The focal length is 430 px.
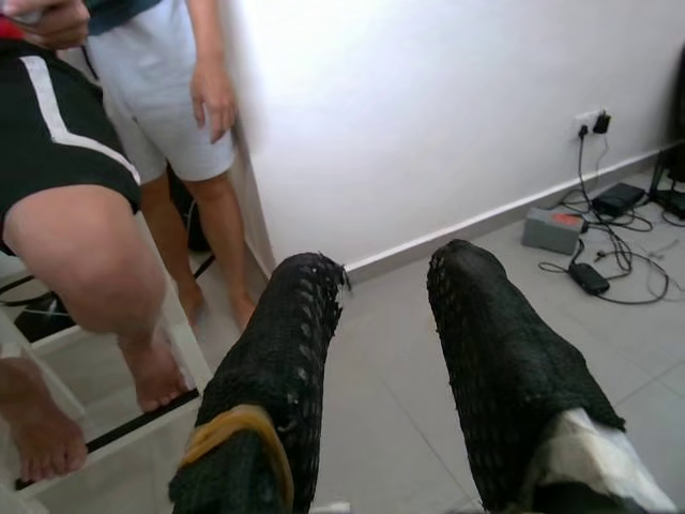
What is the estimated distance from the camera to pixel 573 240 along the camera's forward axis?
1.306 m

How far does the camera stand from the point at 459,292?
8.1cm

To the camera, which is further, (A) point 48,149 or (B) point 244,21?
(B) point 244,21

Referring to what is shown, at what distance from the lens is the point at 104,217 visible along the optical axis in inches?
16.41

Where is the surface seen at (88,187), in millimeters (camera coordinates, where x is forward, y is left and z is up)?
(429, 249, 60)

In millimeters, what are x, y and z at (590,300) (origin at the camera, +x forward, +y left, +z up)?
(1178, -679, -141)

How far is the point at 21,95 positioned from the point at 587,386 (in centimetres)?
59.8

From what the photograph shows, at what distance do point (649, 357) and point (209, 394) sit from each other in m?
1.219

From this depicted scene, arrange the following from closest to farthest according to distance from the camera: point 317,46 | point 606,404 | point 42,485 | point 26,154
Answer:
point 606,404, point 26,154, point 42,485, point 317,46

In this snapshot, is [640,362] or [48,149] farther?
[640,362]

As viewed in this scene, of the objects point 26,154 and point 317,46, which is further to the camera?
point 317,46

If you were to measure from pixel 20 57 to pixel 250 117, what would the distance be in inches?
19.01

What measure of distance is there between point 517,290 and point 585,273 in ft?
4.351

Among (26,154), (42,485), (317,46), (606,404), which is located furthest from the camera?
(317,46)

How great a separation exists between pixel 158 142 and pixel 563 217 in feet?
3.807

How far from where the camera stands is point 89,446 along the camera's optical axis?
683mm

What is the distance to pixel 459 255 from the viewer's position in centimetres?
8.9

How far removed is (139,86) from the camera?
2.939 feet

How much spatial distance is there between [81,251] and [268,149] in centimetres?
65.7

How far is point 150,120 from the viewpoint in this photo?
0.937 meters

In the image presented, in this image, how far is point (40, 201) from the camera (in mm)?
403

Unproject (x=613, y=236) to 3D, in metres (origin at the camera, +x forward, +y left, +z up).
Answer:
(1.399, -0.882, 0.040)

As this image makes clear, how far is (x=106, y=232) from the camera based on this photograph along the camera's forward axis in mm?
412
